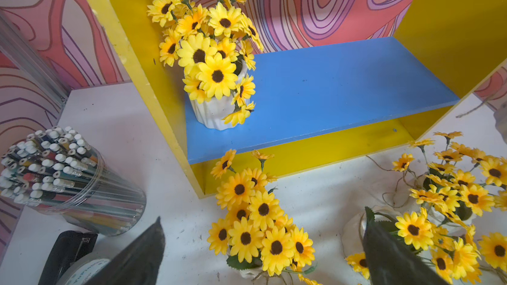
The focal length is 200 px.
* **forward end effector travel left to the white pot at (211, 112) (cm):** 19.0
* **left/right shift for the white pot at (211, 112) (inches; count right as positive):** -2.7
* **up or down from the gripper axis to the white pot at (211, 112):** down
